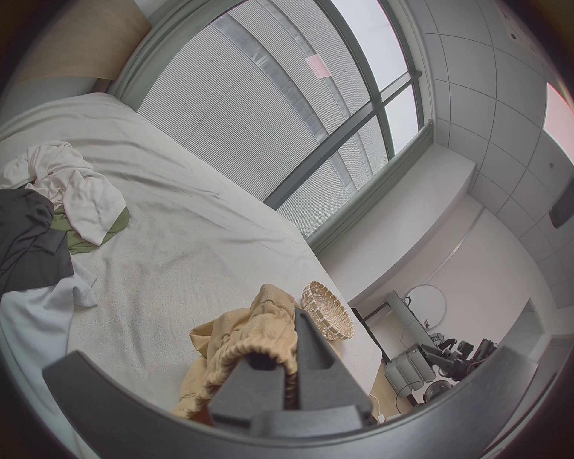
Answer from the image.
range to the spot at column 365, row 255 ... 177.7 centimeters
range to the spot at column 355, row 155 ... 144.5 centimeters
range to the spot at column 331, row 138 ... 132.1 centimeters
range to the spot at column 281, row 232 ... 108.9 centimeters
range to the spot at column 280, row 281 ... 58.6 centimeters
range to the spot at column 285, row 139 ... 120.4 centimeters
